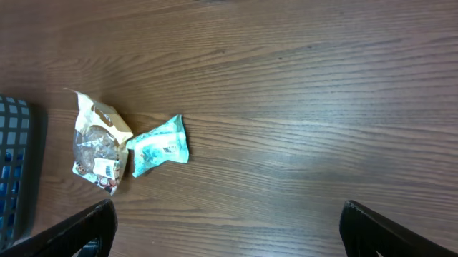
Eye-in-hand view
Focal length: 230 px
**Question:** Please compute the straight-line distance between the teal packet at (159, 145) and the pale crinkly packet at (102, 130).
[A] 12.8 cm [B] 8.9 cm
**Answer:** A

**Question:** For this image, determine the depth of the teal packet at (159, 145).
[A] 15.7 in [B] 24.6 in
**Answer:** A

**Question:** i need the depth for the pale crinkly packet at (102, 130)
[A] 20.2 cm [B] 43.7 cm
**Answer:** B

